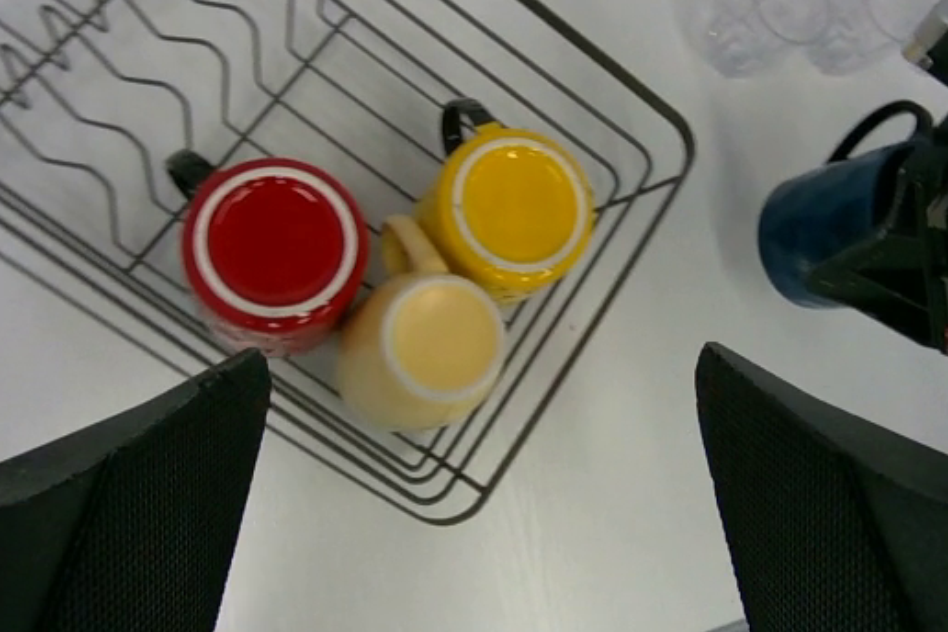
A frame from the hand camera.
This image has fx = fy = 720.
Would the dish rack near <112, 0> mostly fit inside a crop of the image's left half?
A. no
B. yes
B
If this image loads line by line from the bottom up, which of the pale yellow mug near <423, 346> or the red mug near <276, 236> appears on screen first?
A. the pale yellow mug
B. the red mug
A
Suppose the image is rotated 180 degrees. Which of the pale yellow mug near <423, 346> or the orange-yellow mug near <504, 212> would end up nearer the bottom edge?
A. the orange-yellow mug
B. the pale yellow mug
A
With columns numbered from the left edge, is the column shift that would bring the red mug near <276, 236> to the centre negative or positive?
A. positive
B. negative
A
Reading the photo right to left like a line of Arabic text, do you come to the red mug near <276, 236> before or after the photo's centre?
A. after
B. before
A
